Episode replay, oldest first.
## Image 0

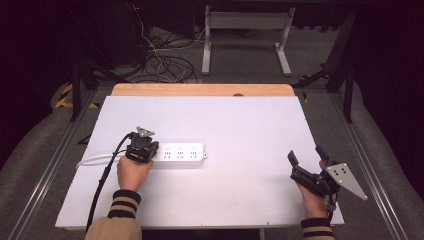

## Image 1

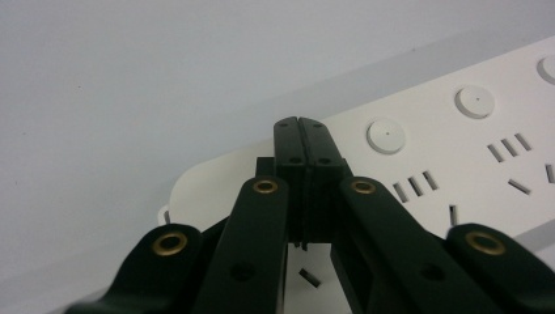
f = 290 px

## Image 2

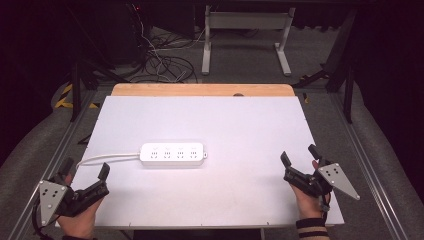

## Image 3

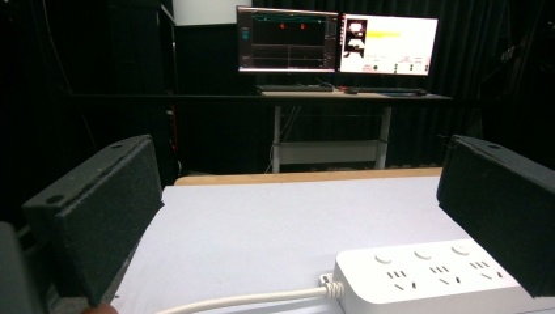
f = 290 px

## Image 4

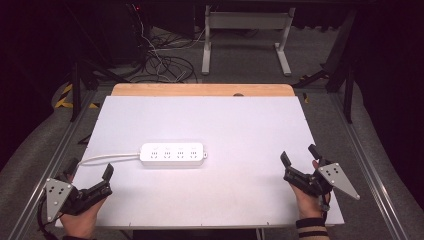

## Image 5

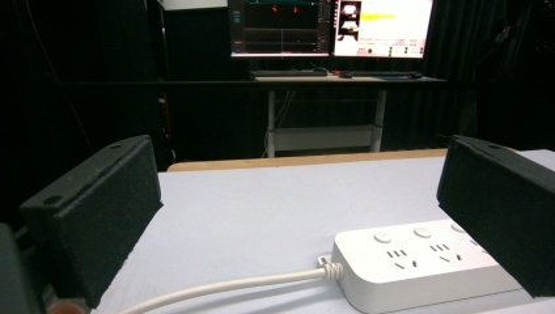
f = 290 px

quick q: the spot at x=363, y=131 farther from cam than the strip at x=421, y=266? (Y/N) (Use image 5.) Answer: Y
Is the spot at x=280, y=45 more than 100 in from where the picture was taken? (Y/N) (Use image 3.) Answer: N
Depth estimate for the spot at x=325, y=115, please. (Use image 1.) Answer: around 6.1 in
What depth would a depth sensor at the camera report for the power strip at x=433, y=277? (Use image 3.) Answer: around 9.6 in
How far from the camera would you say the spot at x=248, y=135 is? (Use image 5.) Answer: around 80.3 in
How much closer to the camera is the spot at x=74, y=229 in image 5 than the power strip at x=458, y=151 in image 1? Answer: 2.2 in
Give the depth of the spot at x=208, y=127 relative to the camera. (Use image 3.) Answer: around 81.6 in
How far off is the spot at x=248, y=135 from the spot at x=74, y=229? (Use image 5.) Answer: around 78.7 in
